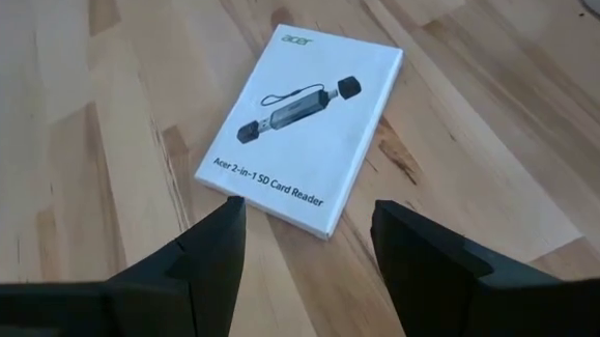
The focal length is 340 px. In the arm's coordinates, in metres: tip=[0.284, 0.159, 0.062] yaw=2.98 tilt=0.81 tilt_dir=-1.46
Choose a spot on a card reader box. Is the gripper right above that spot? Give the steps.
Card reader box: at (300, 129)
Where the gripper would land: (340, 243)
Error right in the picture: about -0.017 m
Error up in the picture: about 0.062 m
Picture right, in the arm's axes = (cos(yaw), sin(yaw)) = (cos(2.98), sin(2.98)) = (-0.987, 0.161)
Picture up, in the arm's axes = (-sin(yaw), cos(yaw)) = (-0.161, -0.987)
Move = error right * picture right + error up * picture up = -0.017 * (-0.987, 0.161) + 0.062 * (-0.161, -0.987) = (0.007, -0.064) m
Target = tip + move = (0.284, 0.159) + (0.007, -0.064) = (0.291, 0.095) m
Distance to move = sqrt(0.007^2 + (-0.064)^2) = 0.064 m
Lined up (within 0.02 m)? 0.064 >= 0.02, so no
